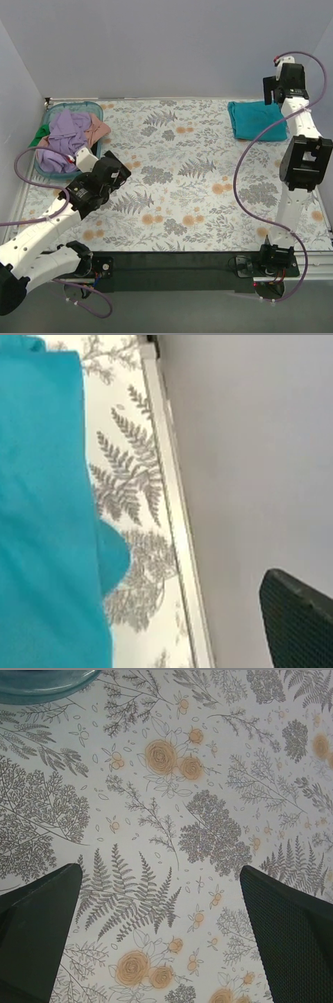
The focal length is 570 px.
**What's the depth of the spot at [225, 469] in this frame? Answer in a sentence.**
That's 35.5 centimetres.

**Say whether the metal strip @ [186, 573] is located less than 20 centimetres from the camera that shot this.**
No.

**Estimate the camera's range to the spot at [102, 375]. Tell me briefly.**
34.5 centimetres or so.

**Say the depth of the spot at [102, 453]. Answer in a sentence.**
The depth is 33.9 centimetres.

